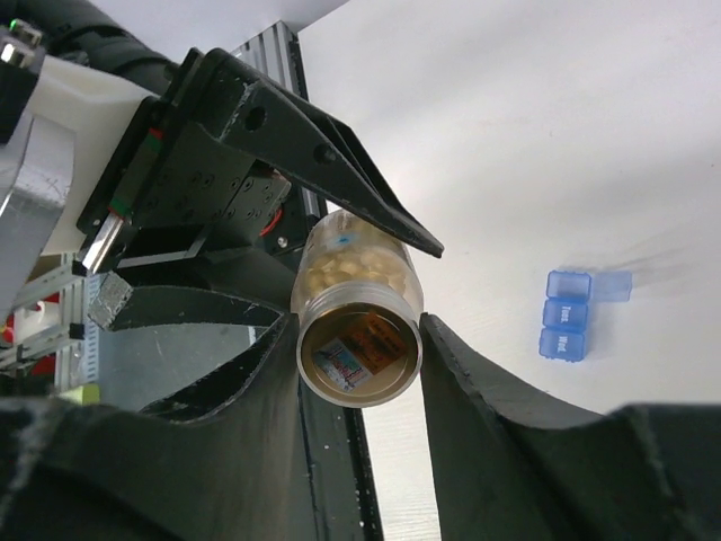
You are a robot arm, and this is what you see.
* **claw tip to the pill bottle distance:** 1.6 cm
